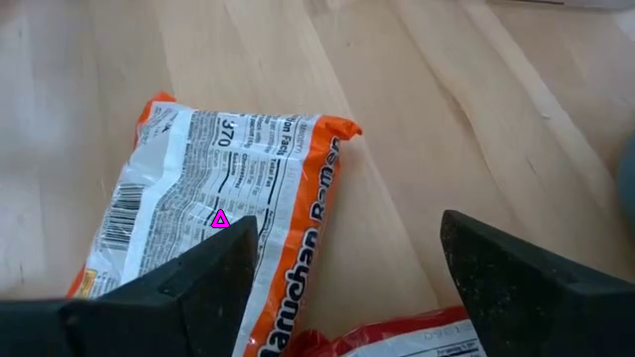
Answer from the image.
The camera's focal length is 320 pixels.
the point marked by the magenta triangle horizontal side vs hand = left
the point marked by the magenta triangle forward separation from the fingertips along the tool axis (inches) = 0.9
